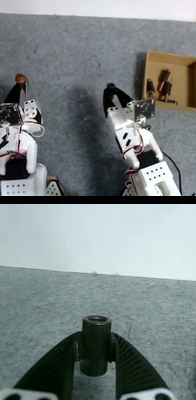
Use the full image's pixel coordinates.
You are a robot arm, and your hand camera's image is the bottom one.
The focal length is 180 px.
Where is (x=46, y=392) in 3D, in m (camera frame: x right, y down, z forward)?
(-0.021, 0.036, 0.075)

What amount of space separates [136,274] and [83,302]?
0.159m

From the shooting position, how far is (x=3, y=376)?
0.259 metres

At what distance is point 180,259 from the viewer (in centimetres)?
39.6

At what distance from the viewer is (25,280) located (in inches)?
20.37

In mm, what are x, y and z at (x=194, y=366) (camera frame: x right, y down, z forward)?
(123, 82, 232)

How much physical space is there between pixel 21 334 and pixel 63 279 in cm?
20.8

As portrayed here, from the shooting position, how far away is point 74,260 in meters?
0.506

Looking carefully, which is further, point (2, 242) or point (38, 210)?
point (2, 242)

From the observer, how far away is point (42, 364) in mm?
91

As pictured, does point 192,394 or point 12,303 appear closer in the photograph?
point 192,394

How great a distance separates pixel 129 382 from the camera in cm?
8.4

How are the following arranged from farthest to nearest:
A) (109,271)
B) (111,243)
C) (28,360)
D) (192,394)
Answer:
(109,271) → (111,243) → (28,360) → (192,394)

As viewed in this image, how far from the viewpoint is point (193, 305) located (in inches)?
13.15

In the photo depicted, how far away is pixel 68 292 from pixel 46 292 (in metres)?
0.056

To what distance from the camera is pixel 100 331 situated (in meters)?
0.119
